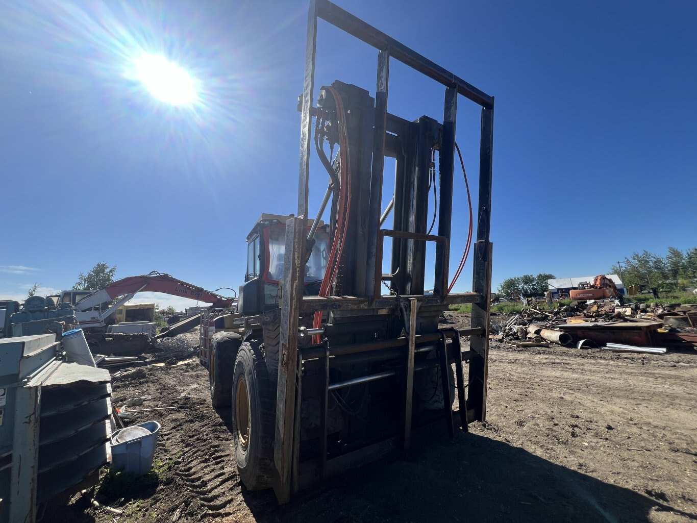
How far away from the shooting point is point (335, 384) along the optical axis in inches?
105

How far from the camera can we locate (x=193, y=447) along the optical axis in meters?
3.94

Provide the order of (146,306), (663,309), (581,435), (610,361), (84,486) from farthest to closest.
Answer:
(146,306), (663,309), (610,361), (581,435), (84,486)

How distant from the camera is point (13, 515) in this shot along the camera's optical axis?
224 centimetres

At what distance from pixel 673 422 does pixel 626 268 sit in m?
68.0

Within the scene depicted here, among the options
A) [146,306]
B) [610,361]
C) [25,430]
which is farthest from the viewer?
[146,306]

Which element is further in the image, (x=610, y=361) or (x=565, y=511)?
(x=610, y=361)

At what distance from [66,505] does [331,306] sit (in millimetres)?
2893

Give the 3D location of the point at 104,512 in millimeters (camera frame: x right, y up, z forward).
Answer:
(-2028, -2090, 2785)

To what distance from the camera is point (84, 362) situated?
4574 millimetres

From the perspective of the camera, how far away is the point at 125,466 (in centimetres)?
323

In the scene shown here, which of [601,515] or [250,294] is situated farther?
[250,294]

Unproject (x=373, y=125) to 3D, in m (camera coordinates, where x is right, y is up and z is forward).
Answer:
(0.24, 1.31, 3.23)

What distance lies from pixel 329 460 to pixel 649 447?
3387mm

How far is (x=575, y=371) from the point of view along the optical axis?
7.36m

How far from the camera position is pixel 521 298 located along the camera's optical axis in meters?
31.0

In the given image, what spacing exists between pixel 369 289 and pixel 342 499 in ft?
5.36

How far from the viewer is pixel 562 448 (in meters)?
3.45

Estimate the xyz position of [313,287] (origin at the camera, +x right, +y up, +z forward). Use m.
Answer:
(-0.44, -0.33, 4.23)

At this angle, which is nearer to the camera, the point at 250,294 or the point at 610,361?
the point at 250,294

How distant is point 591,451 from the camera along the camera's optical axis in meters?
3.39

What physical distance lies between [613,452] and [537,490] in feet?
4.34

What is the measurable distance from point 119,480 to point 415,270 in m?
3.48
